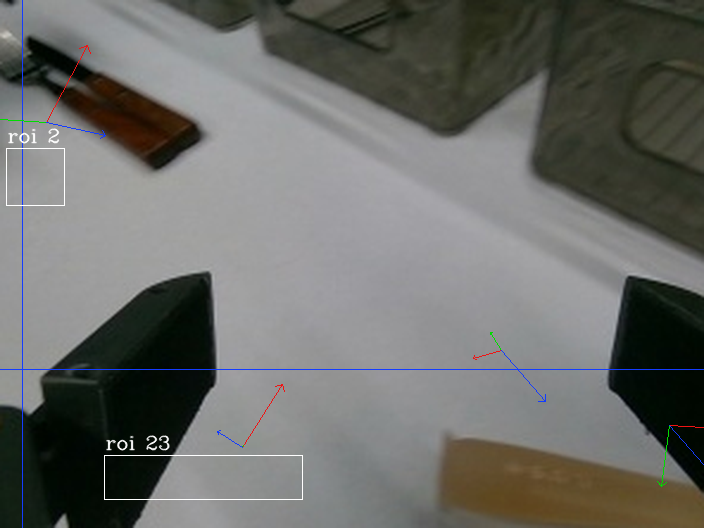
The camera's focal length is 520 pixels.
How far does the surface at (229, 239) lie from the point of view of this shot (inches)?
8.4

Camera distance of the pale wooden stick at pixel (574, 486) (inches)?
4.9

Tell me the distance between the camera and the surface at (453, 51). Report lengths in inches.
8.3

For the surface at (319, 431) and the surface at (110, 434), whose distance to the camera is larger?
surface at (319, 431)

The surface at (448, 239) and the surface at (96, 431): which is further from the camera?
surface at (448, 239)

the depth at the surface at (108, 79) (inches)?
11.4

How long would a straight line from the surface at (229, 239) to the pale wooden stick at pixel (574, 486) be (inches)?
6.0

